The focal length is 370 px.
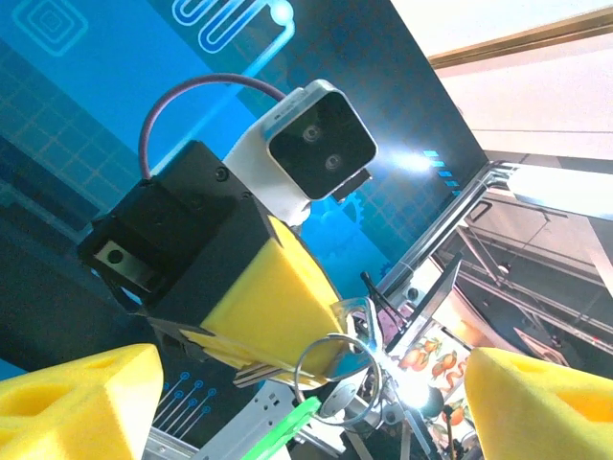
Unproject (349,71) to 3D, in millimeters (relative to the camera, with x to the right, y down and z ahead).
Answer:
(81, -299, 704)

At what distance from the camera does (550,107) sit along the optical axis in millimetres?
2168

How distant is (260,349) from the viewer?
0.362ft

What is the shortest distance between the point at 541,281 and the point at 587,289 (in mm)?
544

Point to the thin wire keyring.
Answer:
(337, 362)

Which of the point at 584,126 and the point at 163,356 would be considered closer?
the point at 163,356

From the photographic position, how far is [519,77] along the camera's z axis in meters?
2.160

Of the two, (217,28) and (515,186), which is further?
(515,186)

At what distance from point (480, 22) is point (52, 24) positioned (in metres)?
2.390

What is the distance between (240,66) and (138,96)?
176 millimetres

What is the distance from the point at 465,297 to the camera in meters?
5.527

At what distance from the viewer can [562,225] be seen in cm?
370.4

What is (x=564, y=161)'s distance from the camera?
8.682ft

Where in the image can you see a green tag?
(285, 433)

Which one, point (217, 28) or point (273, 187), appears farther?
point (217, 28)

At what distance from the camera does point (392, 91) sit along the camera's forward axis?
0.744m

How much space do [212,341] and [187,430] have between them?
792mm

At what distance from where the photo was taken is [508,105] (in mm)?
2434

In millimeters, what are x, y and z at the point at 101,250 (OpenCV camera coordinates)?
(-82, 8, 147)
